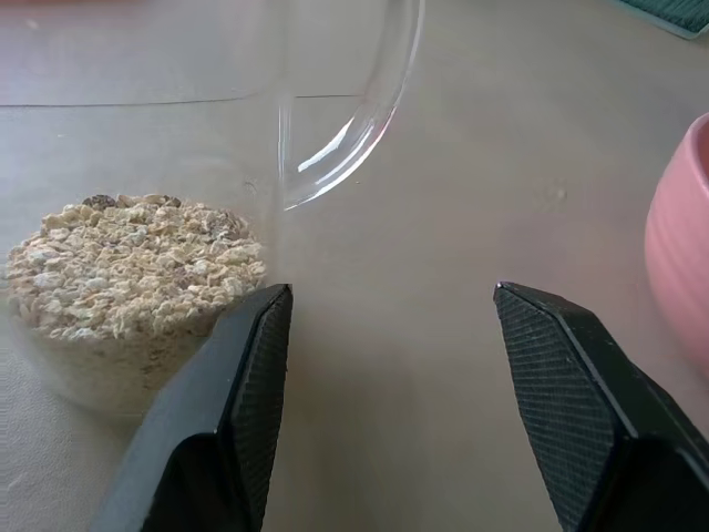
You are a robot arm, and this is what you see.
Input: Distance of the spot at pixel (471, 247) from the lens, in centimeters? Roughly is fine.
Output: about 17 cm
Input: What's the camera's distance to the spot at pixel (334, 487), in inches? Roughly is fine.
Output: about 4 in
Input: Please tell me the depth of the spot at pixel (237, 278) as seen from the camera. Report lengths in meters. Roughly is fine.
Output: about 0.11 m
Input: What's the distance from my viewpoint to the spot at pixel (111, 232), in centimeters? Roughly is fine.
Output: about 11 cm
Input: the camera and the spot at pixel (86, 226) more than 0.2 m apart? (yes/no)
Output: no
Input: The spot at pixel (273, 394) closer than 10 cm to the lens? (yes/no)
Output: yes
